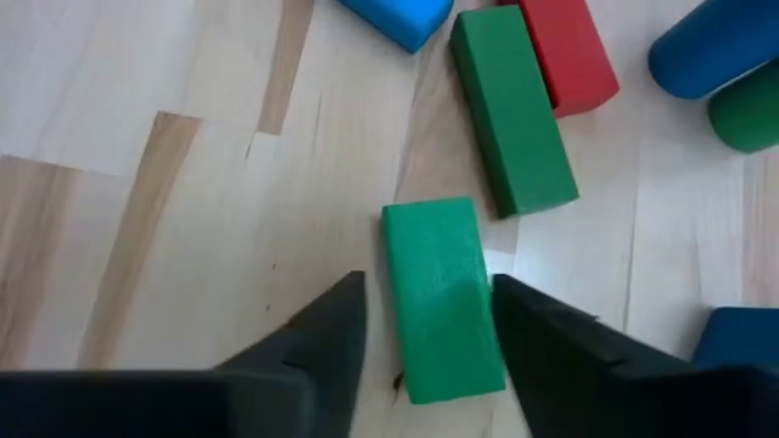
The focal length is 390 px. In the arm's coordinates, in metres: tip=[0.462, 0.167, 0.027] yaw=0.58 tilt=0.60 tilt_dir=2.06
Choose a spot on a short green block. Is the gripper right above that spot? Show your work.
Short green block: pixel (441, 298)
Where the gripper would land: (431, 290)
Gap right in the picture ≈ 0.003 m
Gap up in the picture ≈ -0.002 m
Picture right, in the arm's axes = (cos(yaw), sin(yaw)) = (cos(0.58), sin(0.58)) = (0.836, 0.548)
Picture up, in the arm's axes = (-sin(yaw), cos(yaw)) = (-0.548, 0.836)
Move = gap right × picture right + gap up × picture up = 0.003 × (0.836, 0.548) + (-0.002) × (-0.548, 0.836) = (0.004, 0.000) m
New position = tip + move = (0.462, 0.167) + (0.004, 0.000) = (0.466, 0.167) m
Length of the move = √(0.004² + 0.000²) = 0.004 m
Lined up (within 0.02 m)? 0.004 < 0.02, so yes
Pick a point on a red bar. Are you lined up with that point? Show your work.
Red bar: pixel (566, 50)
Where the gripper would land: (431, 290)
Gap right in the picture ≈ 0.049 m
Gap up in the picture ≈ 0.084 m
Picture right, in the arm's axes = (cos(yaw), sin(yaw)) = (cos(0.58), sin(0.58)) = (0.836, 0.548)
Picture up, in the arm's axes = (-sin(yaw), cos(yaw)) = (-0.548, 0.836)
Move = gap right × picture right + gap up × picture up = 0.049 × (0.836, 0.548) + 0.084 × (-0.548, 0.836) = (-0.005, 0.097) m
New position = tip + move = (0.462, 0.167) + (-0.005, 0.097) = (0.457, 0.264) m
Length of the move = √((-0.005)² + 0.097²) = 0.097 m
Lined up (within 0.02 m)? 0.097 ≥ 0.02, so no
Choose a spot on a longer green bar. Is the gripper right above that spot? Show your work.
Longer green bar: pixel (511, 111)
Where the gripper would land: (431, 290)
Gap right in the picture ≈ 0.028 m
Gap up in the picture ≈ 0.061 m
Picture right, in the arm's axes = (cos(yaw), sin(yaw)) = (cos(0.58), sin(0.58)) = (0.836, 0.548)
Picture up, in the arm's axes = (-sin(yaw), cos(yaw)) = (-0.548, 0.836)
Move = gap right × picture right + gap up × picture up = 0.028 × (0.836, 0.548) + 0.061 × (-0.548, 0.836) = (-0.010, 0.066) m
New position = tip + move = (0.462, 0.167) + (-0.010, 0.066) = (0.452, 0.233) m
Length of the move = √((-0.010)² + 0.066²) = 0.067 m
Lined up (within 0.02 m)? 0.067 ≥ 0.02, so no
